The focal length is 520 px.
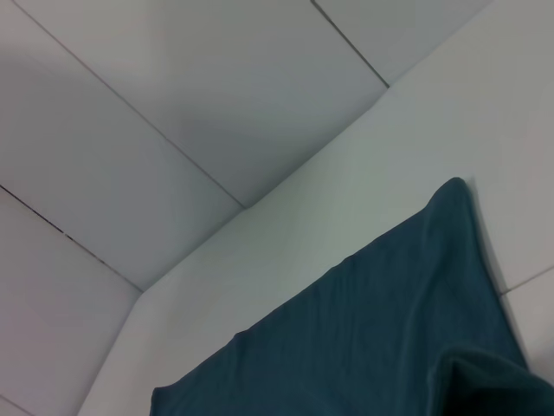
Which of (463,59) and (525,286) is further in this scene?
(463,59)

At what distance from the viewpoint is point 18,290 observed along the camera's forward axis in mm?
1066

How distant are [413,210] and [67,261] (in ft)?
2.89

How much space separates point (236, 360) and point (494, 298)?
359 millimetres

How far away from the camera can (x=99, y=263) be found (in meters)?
1.24

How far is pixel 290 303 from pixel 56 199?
28.70 inches

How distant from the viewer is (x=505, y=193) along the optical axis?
1.539 feet

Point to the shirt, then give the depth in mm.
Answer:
(389,329), 464 mm

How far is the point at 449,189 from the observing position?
1.716 ft

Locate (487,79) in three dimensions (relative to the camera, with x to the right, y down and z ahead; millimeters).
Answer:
(250, -159, 644)

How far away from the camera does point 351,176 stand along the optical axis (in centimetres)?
76.7

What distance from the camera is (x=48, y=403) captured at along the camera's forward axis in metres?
0.99

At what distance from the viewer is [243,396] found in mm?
582

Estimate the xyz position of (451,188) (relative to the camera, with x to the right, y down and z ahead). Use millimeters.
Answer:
(168, -21, 523)

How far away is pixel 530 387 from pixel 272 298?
42.8cm

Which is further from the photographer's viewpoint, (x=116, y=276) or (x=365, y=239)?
(x=116, y=276)

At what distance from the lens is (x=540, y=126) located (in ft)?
1.63

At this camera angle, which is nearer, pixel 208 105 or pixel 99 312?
pixel 208 105

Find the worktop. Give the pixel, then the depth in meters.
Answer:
[346, 191], 0.743 meters
